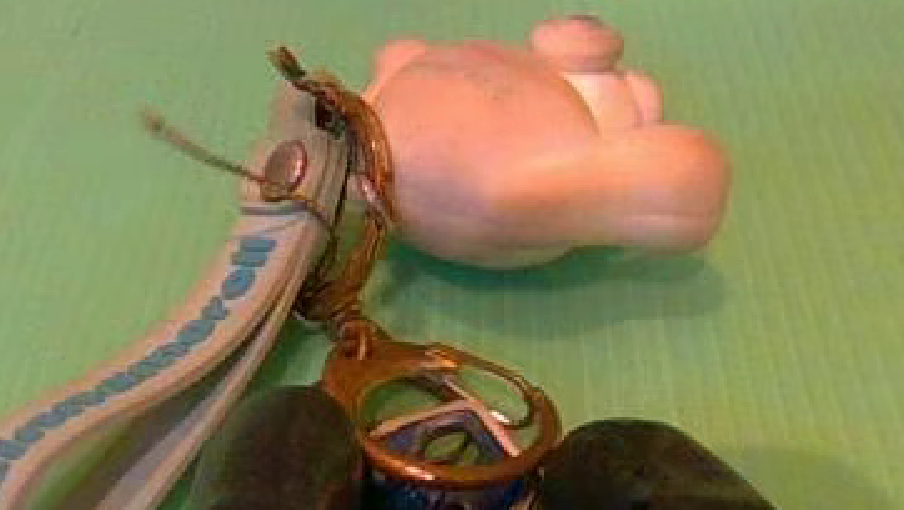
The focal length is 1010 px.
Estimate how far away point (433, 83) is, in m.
0.11
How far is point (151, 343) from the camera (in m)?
0.11
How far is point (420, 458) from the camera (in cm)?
11.2
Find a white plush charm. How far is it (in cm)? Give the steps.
Position in the image: (538, 151)
Endpoints: (393, 155), (692, 128)
Size in pixels = √((692 - 393)² + (155 - 128)²) = 300 px
Physical size ≈ 3.2 cm
Depth = focal length · physical size / size in pixels = 1010 · 3.2 / 300 = 10.8 cm
